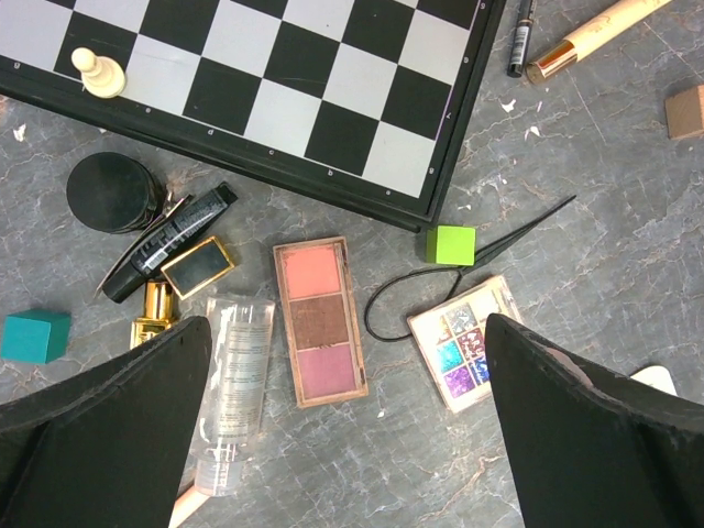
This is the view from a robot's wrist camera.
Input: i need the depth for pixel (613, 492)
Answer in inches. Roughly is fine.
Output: 3
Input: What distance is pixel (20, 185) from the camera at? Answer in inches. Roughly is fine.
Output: 11
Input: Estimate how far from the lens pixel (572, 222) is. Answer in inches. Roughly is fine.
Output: 13
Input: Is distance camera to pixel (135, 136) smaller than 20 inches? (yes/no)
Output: yes
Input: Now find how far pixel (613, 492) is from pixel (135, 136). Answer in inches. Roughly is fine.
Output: 12
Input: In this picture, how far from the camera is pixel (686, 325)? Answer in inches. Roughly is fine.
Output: 14
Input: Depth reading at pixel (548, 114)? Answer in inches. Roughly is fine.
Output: 13
